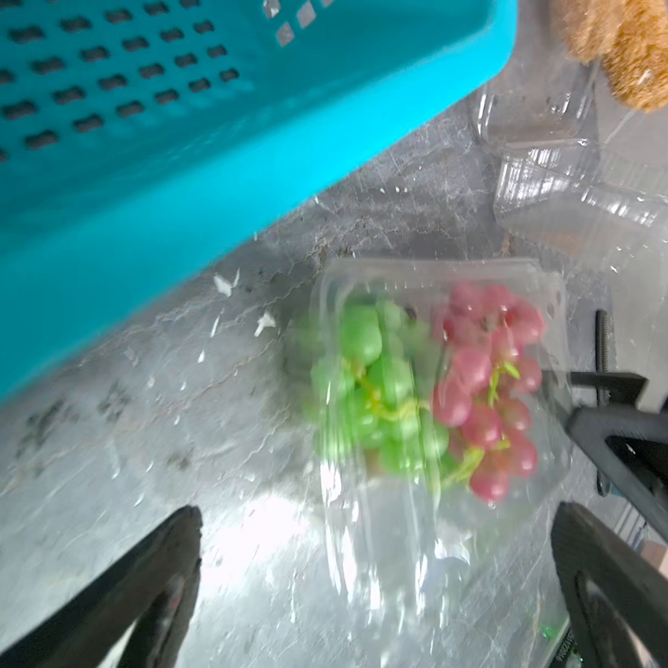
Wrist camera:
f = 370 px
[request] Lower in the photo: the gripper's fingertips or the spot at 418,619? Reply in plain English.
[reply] In the photo, the spot at 418,619 appears lower than the gripper's fingertips.
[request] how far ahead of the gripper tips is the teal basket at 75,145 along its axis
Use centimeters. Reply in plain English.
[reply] Looking down the gripper's axis, the fingertips are behind the teal basket at 75,145 by 7.6 centimeters.
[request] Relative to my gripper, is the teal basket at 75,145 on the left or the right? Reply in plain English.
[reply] From the hand's current position, the teal basket at 75,145 is to the left.
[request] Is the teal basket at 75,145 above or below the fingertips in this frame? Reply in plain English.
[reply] The teal basket at 75,145 appears above the fingertips in the frame.
